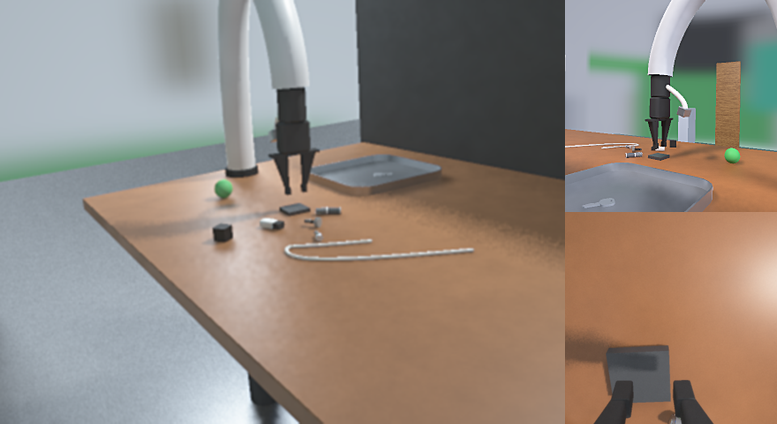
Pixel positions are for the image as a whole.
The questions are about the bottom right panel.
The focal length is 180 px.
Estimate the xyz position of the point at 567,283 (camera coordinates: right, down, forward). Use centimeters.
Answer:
(-7.3, -2.4, 12.3)

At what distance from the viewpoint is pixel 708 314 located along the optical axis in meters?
0.14

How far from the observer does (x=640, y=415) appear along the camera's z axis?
0.17 meters

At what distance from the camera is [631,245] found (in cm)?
11.9

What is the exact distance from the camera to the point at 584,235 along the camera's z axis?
0.11 metres

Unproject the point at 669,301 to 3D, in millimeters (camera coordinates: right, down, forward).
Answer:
(-1, -12, 133)

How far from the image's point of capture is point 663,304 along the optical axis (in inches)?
5.26

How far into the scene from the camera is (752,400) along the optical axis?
169 millimetres

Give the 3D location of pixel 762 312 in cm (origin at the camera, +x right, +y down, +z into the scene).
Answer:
(6.7, -0.4, 14.2)

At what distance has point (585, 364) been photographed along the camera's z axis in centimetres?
14.5

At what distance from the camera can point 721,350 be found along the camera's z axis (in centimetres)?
15.0

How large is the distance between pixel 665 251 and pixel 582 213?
57 mm

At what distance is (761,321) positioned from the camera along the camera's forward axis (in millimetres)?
144
